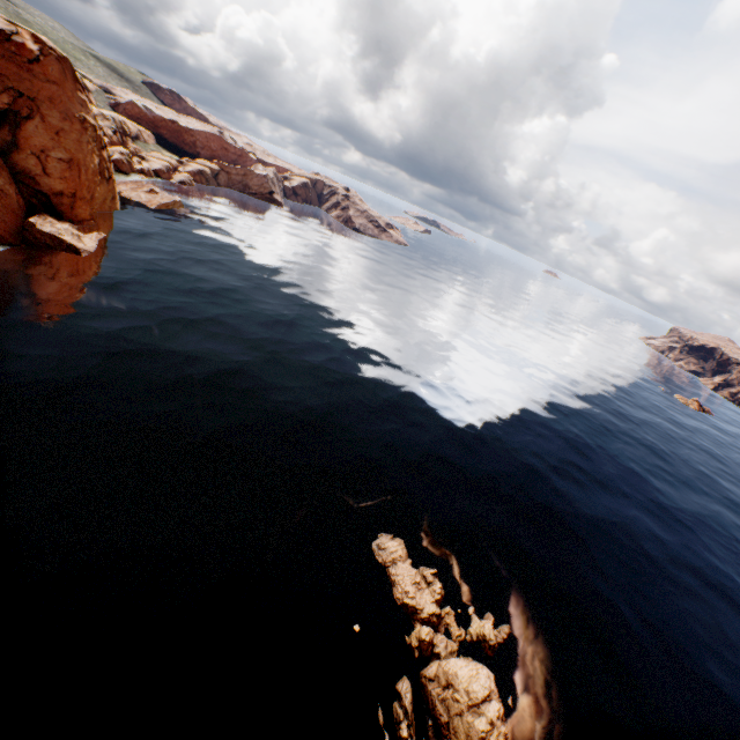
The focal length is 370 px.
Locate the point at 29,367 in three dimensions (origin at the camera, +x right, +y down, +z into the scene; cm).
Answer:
(-2466, -21, 2680)

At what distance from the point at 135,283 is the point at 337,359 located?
2464cm

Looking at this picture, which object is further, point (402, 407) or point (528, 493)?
point (402, 407)

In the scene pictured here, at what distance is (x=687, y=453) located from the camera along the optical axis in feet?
209

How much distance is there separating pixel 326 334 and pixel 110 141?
7257 centimetres

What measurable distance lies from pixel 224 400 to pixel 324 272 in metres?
48.5

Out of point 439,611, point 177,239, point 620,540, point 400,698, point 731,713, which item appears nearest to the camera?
point 400,698

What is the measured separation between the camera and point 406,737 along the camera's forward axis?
16.6m

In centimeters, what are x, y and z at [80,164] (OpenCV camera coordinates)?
(-3728, -2642, 4762)

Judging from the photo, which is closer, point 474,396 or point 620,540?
point 620,540

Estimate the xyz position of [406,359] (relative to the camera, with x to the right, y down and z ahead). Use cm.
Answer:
(524, -158, 5325)

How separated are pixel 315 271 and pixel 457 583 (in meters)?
61.1

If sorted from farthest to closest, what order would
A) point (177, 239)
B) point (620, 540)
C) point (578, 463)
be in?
point (177, 239), point (578, 463), point (620, 540)

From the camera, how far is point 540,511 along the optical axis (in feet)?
114

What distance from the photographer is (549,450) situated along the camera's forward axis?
45.9 meters

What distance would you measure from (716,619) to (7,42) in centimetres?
8876

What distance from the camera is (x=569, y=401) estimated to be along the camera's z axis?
63.7 metres

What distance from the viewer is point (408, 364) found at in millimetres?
51844

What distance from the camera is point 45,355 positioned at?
92.9 feet

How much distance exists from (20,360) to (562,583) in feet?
144

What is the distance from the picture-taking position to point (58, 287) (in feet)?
120

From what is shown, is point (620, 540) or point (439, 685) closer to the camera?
point (439, 685)

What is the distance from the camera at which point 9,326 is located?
29.5 meters
